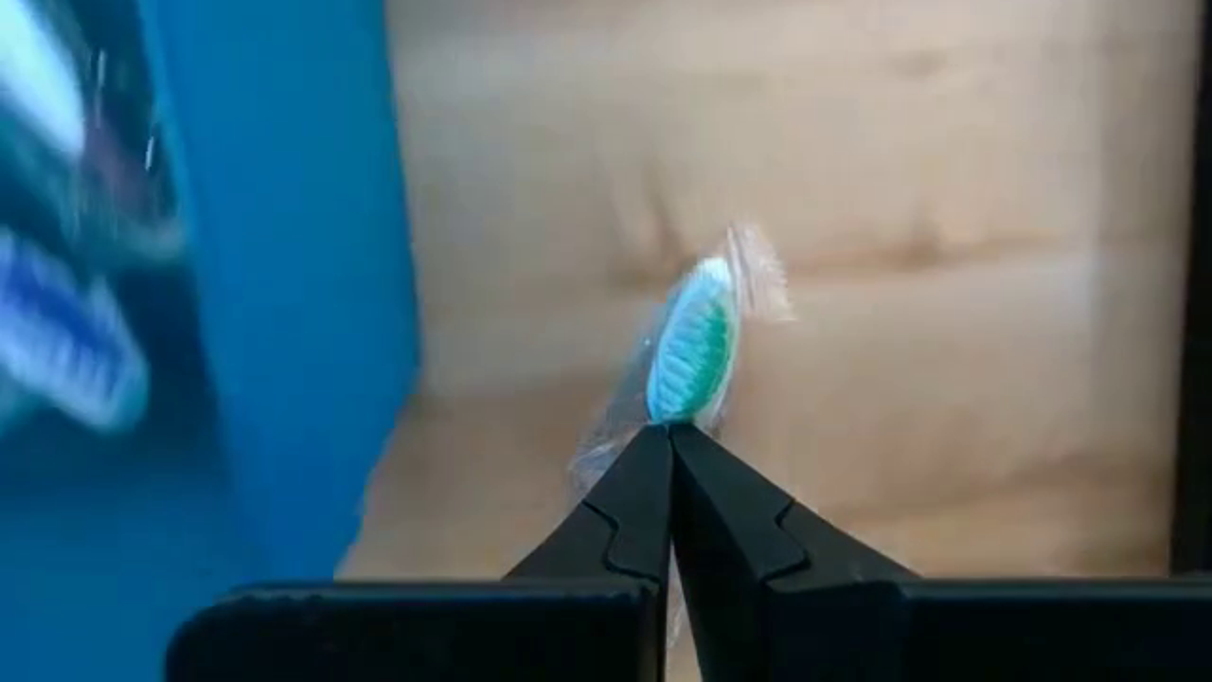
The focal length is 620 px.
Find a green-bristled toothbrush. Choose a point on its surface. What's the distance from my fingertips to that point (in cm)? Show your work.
Where the fingertips would meet: pixel (677, 445), depth ≈ 10.9 cm
Green-bristled toothbrush: pixel (701, 334), depth ≈ 10.7 cm
Ahead = object depth - fingertip depth = 10.7 - 10.9 = -0.2 cm
Right of the fingertips ≈ 0.4 cm
Down from the fingertips ≈ -2.0 cm
Straight-line distance = sqrt(ahead^2 + right^2 + down^2) = sqrt((-0.2)^2 + 0.4^2 + (-2.0)^2) = 2.0 cm
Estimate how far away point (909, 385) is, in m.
0.109
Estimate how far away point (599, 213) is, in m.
0.104
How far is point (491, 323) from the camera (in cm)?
10.7
